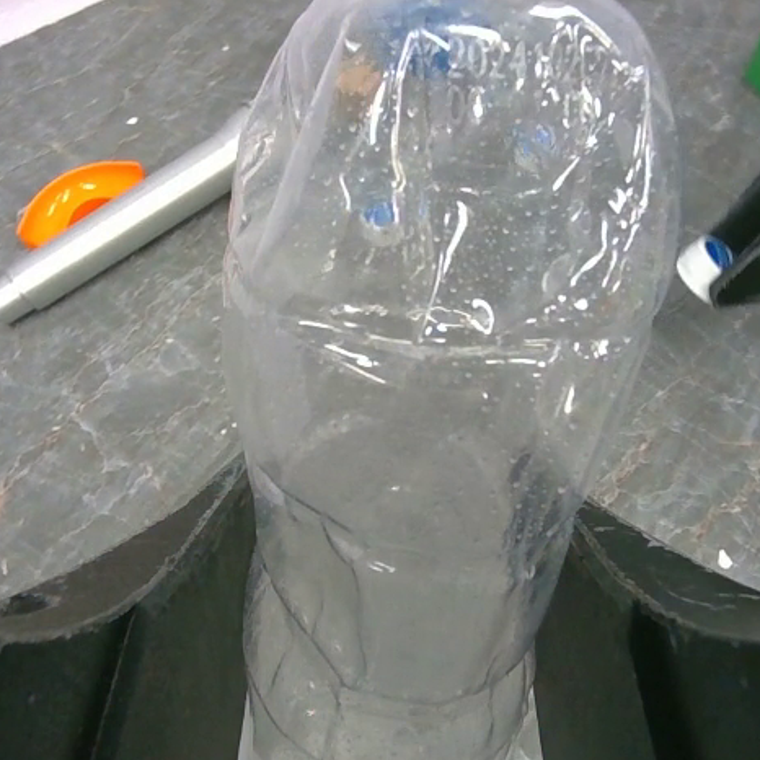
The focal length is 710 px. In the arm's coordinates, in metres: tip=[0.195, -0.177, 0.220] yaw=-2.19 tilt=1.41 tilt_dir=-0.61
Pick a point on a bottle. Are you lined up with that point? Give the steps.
Bottle: at (447, 256)
Going straight down, the gripper lands at: (394, 468)
Offset right in the picture ≈ 0.011 m
Offset up in the picture ≈ 0.008 m
Picture right, in the arm's axes = (cos(yaw), sin(yaw)) = (cos(-2.19), sin(-2.19)) = (-0.580, -0.814)
Picture up, in the arm's axes = (-sin(yaw), cos(yaw)) = (0.814, -0.580)
Move = offset right · picture right + offset up · picture up = 0.011 · (-0.580, -0.814) + 0.008 · (0.814, -0.580) = (0.000, -0.014) m
Goal = tip + move = (0.195, -0.177) + (0.000, -0.014) = (0.195, -0.191) m
Length of the move = √(0.000² + (-0.014)²) = 0.014 m
Lined up (within 0.02 m)? 0.014 < 0.02, so yes
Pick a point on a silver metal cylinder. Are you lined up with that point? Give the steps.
Silver metal cylinder: at (188, 183)
Going straight down, the gripper lands at: (394, 468)
Offset right in the picture ≈ -0.139 m
Offset up in the picture ≈ 0.268 m
Picture right, in the arm's axes = (cos(yaw), sin(yaw)) = (cos(-2.19), sin(-2.19)) = (-0.580, -0.814)
Picture up, in the arm's axes = (-sin(yaw), cos(yaw)) = (0.814, -0.580)
Move = offset right · picture right + offset up · picture up = -0.139 · (-0.580, -0.814) + 0.268 · (0.814, -0.580) = (0.299, -0.042) m
Goal = tip + move = (0.195, -0.177) + (0.299, -0.042) = (0.494, -0.219) m
Length of the move = √(0.299² + (-0.042)²) = 0.302 m
Lined up (within 0.02 m)? 0.302 ≥ 0.02, so no
